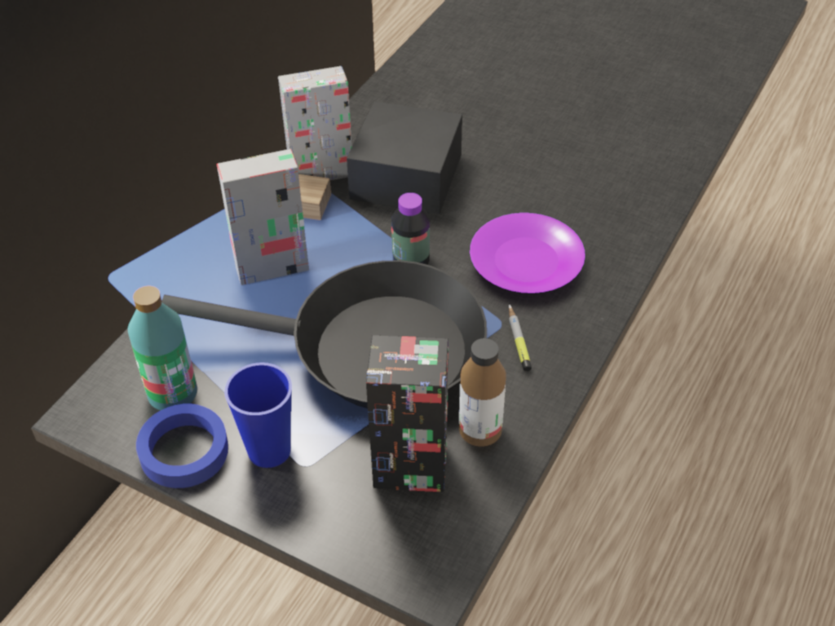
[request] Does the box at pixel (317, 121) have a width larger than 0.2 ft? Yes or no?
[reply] yes
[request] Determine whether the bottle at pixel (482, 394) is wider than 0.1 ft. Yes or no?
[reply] yes
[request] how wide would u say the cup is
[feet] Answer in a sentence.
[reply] The physical width of the cup comes out to 0.2 ft.
